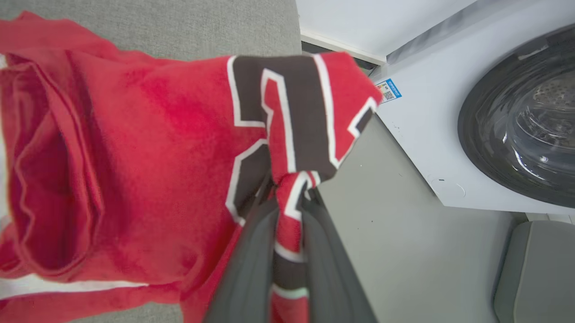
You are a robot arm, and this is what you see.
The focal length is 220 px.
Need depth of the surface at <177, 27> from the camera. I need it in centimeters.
around 17.2 cm
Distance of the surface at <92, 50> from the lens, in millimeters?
around 133 mm
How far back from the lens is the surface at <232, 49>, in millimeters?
around 195 mm
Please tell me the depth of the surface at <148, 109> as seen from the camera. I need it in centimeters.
around 12.1 cm
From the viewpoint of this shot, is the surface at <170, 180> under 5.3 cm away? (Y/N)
N
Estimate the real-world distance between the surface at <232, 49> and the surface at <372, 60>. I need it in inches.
around 26.3 in
